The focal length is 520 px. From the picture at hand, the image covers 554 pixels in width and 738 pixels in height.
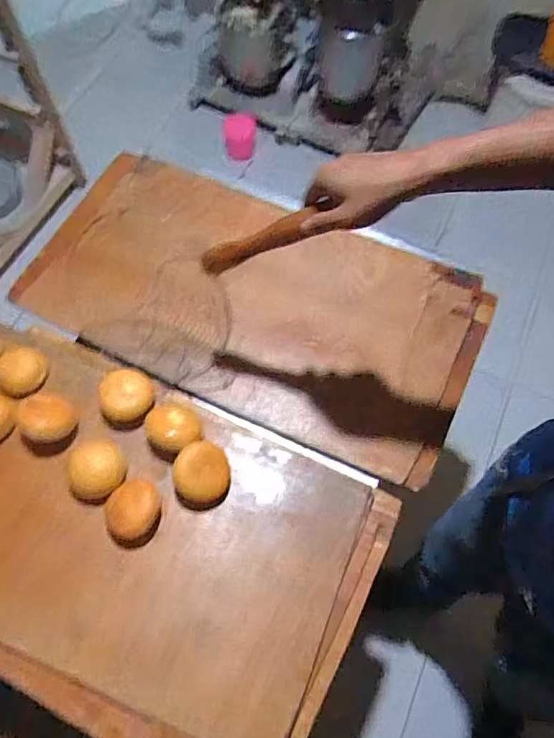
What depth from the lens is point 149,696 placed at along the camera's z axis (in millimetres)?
646

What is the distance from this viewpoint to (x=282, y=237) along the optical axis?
2.104ft

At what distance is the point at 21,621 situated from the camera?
68.2 centimetres

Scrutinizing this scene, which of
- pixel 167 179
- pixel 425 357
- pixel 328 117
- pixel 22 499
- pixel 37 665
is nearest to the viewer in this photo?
pixel 37 665

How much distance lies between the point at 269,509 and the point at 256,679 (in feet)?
0.742

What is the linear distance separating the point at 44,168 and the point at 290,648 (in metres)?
1.953

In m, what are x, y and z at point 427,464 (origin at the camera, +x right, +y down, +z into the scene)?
(0.233, 0.151, 0.803)

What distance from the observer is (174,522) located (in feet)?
2.446

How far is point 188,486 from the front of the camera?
2.380 feet

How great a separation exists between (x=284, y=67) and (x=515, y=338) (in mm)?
1601

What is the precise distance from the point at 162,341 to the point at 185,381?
0.263 feet

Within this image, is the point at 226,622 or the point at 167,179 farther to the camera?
the point at 167,179

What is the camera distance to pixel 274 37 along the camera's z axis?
2163mm

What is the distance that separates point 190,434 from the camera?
2.545 feet

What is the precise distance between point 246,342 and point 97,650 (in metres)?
0.508

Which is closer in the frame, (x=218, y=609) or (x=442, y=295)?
(x=218, y=609)

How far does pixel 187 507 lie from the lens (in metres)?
0.752

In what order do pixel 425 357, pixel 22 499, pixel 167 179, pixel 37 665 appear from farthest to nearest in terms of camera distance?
1. pixel 167 179
2. pixel 425 357
3. pixel 22 499
4. pixel 37 665

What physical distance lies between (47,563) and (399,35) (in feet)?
6.994

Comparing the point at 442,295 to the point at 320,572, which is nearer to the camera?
the point at 320,572

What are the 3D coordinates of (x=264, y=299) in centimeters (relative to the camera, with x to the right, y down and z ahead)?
(-2.3, -11.8, 91.2)

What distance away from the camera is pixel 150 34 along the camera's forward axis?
2.447m

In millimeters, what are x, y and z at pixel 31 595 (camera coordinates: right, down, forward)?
(-343, 318, 700)
